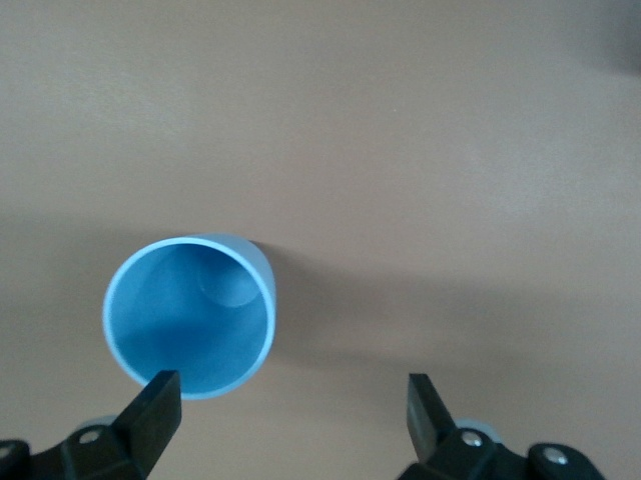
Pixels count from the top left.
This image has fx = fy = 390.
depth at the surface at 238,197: 276 mm
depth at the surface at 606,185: 288 mm
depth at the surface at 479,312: 296 mm
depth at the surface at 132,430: 113 mm
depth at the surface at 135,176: 271 mm
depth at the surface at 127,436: 112 mm
